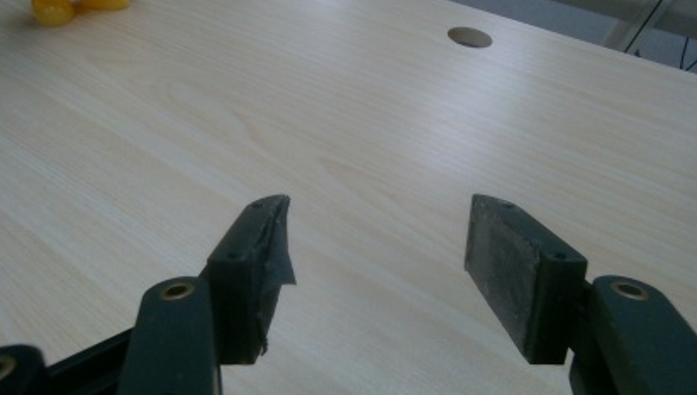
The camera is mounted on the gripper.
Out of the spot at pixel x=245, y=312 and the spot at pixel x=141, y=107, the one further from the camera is the spot at pixel x=141, y=107.
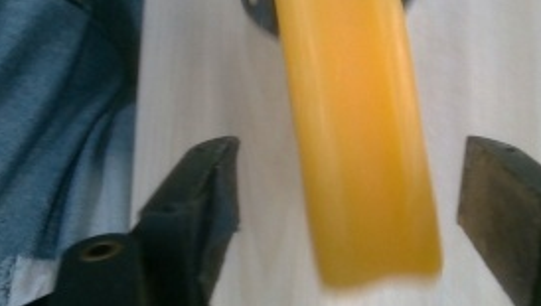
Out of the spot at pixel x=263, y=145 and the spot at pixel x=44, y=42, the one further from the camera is the spot at pixel x=44, y=42.
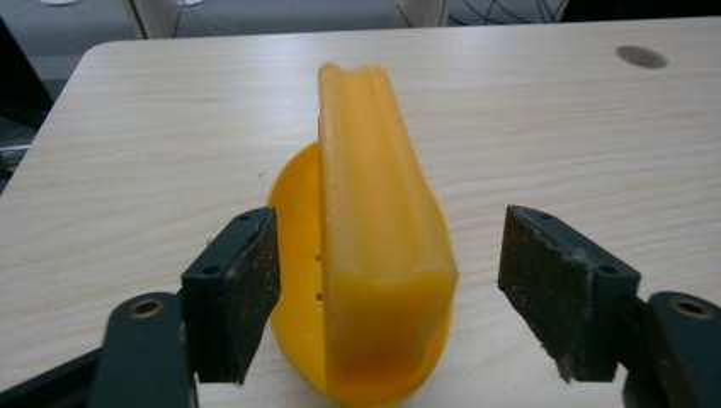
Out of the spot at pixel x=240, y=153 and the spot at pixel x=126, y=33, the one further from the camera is the spot at pixel x=126, y=33.
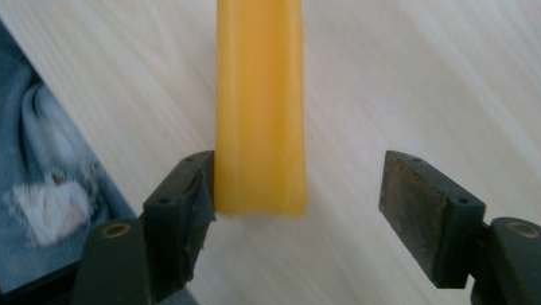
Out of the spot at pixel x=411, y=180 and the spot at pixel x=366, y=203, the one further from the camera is the spot at pixel x=366, y=203.
